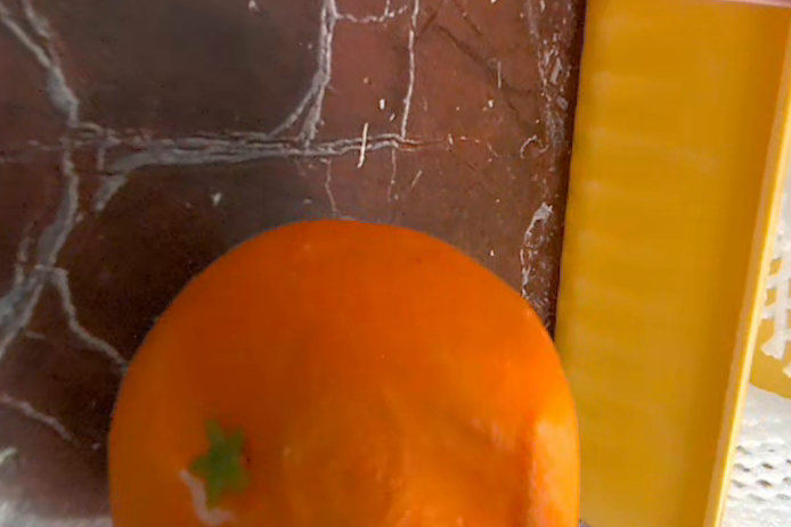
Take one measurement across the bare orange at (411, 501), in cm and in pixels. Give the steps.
Actual size ≈ 6.4 cm
Edge pixels: (111, 501), (579, 501)
Size in pixels = 579 - 111 = 468 px
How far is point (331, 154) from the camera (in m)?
0.164
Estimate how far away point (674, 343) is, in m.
0.225
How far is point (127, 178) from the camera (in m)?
0.127
